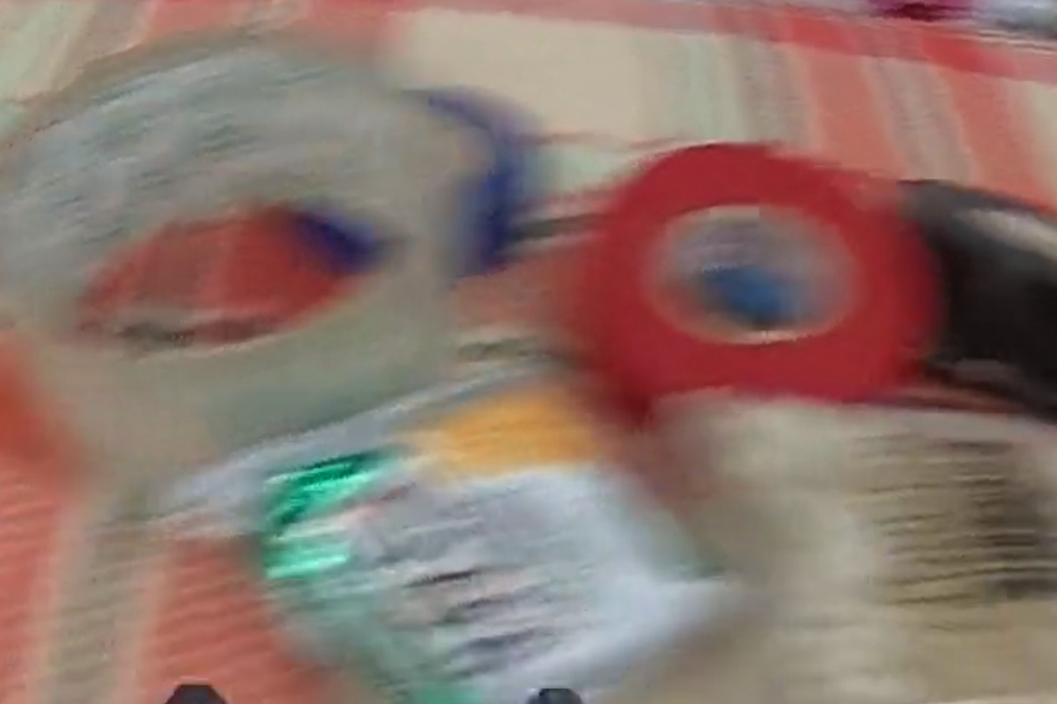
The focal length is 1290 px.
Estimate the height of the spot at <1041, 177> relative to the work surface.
roughly 0 millimetres
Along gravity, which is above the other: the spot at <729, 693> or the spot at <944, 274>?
the spot at <944, 274>
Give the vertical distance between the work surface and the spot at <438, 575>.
roughly 23 millimetres
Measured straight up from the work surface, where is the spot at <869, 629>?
roughly 23 millimetres
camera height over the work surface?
roughly 165 millimetres
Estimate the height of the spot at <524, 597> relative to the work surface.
roughly 22 millimetres
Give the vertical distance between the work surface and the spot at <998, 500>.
roughly 28 millimetres
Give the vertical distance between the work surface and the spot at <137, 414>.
roughly 23 millimetres
